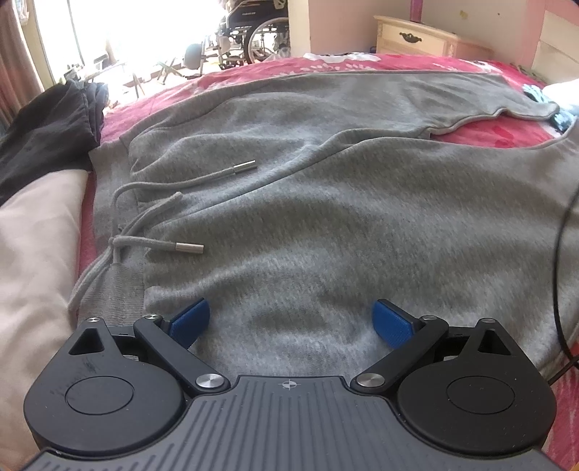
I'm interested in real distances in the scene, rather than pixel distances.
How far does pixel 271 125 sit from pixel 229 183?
0.346 ft

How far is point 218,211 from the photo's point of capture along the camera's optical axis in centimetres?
18.8

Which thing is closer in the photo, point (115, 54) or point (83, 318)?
point (83, 318)

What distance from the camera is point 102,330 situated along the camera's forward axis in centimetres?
7.7

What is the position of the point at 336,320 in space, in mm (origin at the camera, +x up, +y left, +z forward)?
(-43, -24, 140)

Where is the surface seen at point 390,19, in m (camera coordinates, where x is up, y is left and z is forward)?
(1.174, -0.529, 1.028)

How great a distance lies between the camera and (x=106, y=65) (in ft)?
3.723

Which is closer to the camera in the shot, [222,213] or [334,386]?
[334,386]

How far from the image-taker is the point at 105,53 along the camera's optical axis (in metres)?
1.096

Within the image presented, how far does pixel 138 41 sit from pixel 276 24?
153.5 centimetres

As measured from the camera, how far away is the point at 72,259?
0.162 m

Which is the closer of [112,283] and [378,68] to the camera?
[112,283]

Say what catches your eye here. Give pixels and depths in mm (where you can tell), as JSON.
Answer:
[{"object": "cream dresser", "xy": [415, 36], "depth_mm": 966}, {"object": "wheelchair", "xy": [253, 32], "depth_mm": 1426}, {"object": "pale pink cloth", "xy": [36, 261]}, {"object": "black garment", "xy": [47, 126]}, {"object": "red patterned bedspread", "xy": [481, 133], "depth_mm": 295}, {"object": "black cable", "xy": [556, 253]}]

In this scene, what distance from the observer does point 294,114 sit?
29.0cm

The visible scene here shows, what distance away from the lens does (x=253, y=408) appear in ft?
0.174

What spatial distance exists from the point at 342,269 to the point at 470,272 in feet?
0.288

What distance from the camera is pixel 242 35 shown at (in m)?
1.464

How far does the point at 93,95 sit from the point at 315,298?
0.406 metres
